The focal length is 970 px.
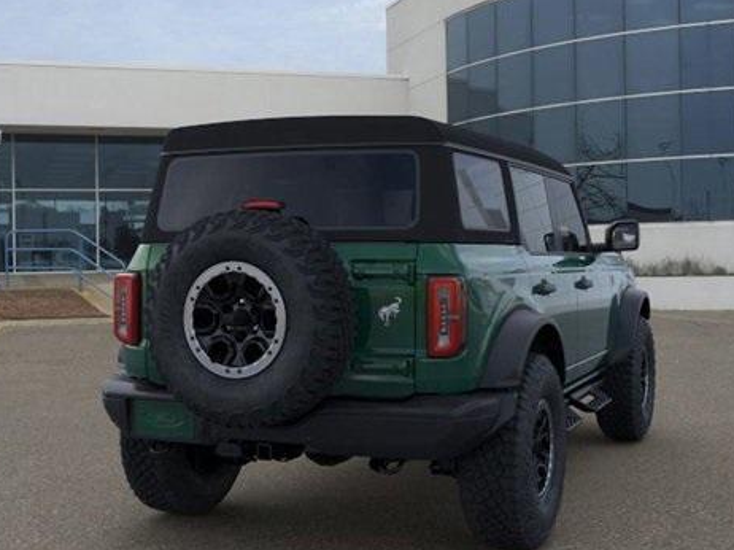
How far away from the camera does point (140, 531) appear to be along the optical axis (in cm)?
490

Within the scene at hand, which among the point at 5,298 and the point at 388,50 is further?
the point at 388,50

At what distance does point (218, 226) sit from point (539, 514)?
1.94 m

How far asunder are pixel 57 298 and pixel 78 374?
671 cm

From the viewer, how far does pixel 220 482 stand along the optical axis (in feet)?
17.2

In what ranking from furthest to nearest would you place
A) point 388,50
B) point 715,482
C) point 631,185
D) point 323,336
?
point 388,50, point 631,185, point 715,482, point 323,336

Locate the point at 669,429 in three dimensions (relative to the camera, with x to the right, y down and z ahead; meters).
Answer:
(2.31, 1.18, 7.39)

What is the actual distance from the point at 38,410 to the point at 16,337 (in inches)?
205

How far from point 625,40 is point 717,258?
17.9 ft

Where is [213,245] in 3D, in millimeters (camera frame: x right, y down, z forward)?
(-632, -122, 4011)

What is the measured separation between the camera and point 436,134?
4.31 m

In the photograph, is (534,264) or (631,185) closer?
(534,264)

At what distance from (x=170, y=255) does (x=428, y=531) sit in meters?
1.91

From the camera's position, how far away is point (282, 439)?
4099mm

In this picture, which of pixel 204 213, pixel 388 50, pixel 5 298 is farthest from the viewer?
pixel 388 50

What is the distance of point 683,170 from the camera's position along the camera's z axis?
21.4m

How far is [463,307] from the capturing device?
4.07 meters

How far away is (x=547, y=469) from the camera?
4703 millimetres

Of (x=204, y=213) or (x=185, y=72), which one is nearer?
(x=204, y=213)

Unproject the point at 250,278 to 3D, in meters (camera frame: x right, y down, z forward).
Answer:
(-0.48, 0.02, 4.00)

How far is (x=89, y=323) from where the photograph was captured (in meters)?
14.6

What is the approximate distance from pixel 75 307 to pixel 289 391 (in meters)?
12.7

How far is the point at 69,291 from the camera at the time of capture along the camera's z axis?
17.6 m
